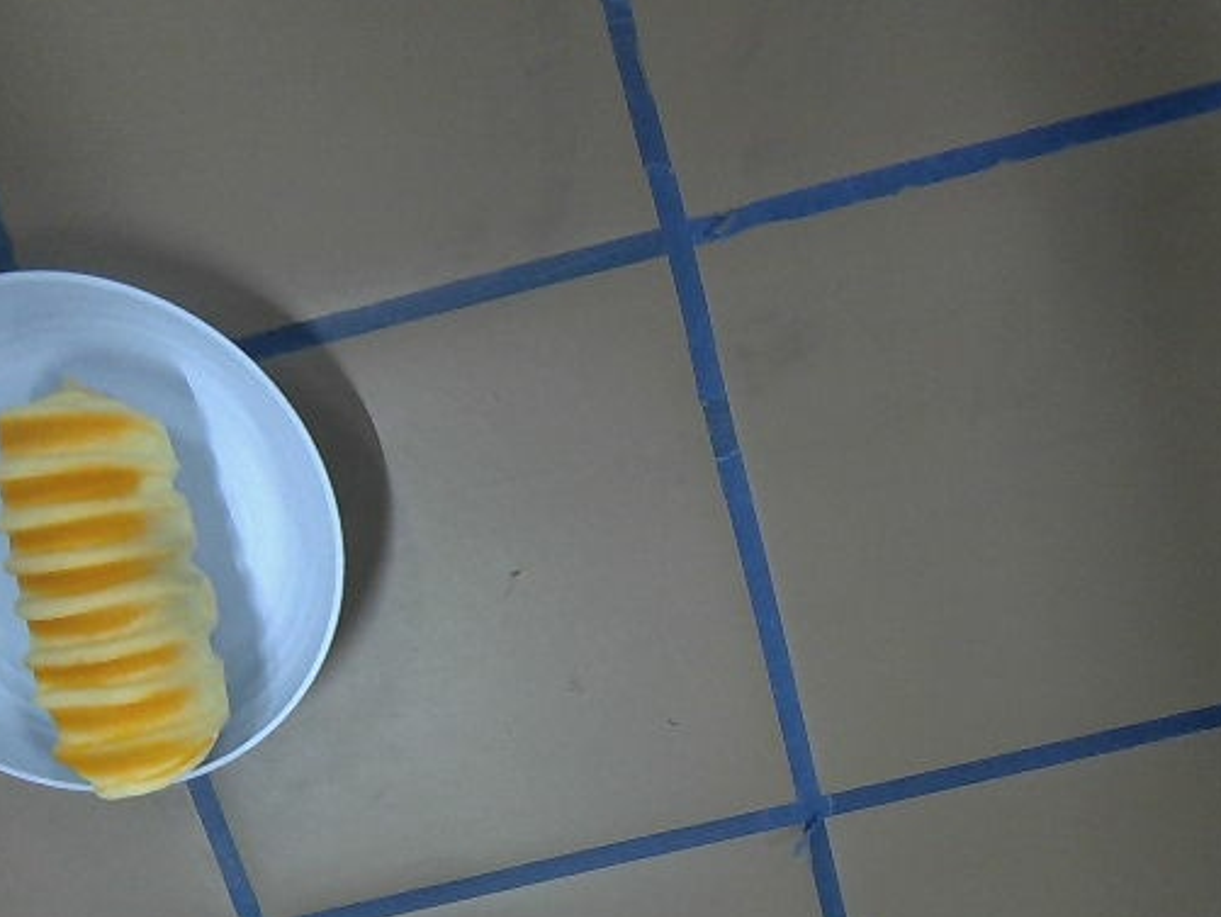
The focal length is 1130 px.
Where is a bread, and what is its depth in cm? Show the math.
Position in the image: (110, 589)
Opposite edges: (70, 385), (155, 792)
Size in pixels = sqrt((155 - 70)**2 + (792 - 385)**2) = 416 px
True size ~ 15.4 cm
Depth = focal length * true size / size in pixels = 1130 * 15.4 / 416 = 41.8 cm
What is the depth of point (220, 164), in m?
0.41
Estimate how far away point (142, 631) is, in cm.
40.9
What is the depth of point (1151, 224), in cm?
42.0
